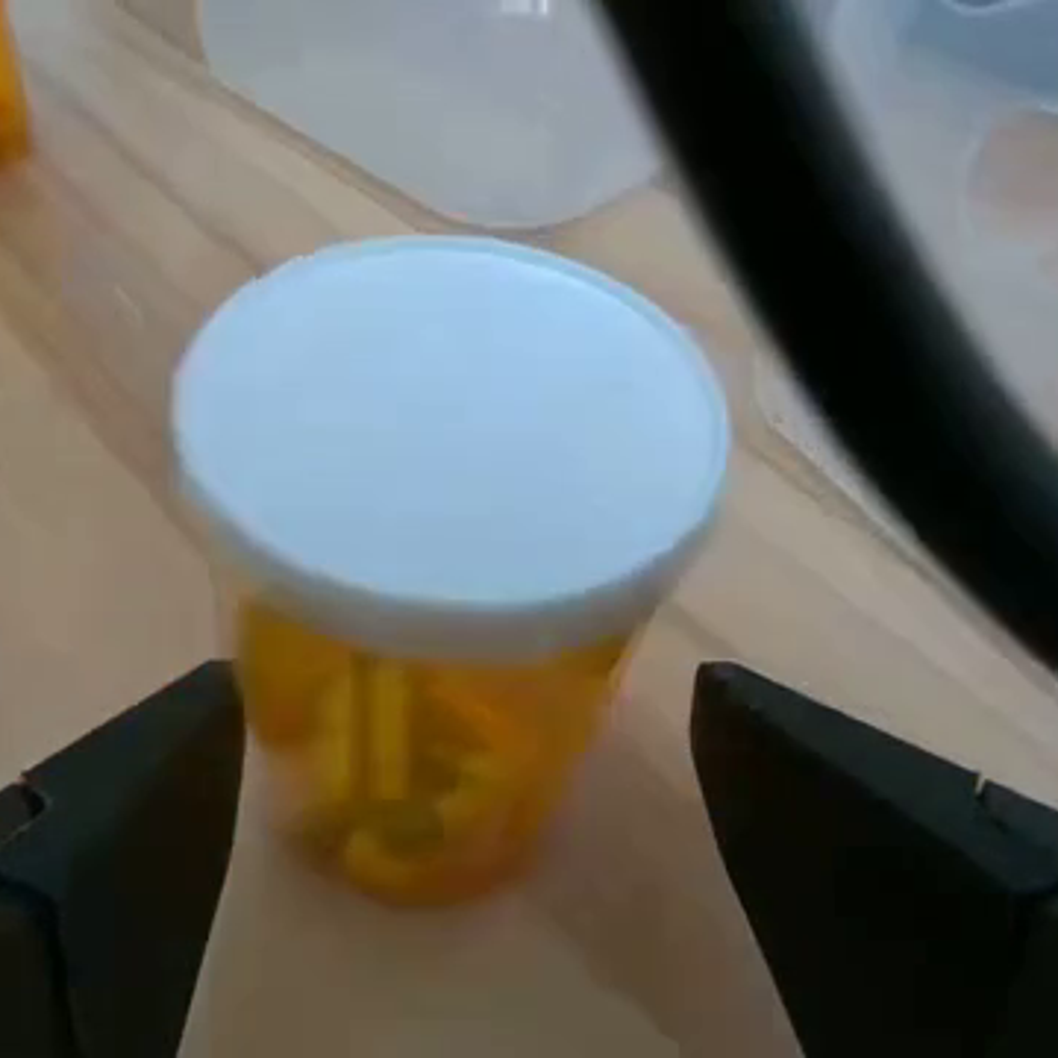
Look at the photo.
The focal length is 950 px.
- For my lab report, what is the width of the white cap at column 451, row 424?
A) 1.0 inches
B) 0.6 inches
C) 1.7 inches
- C
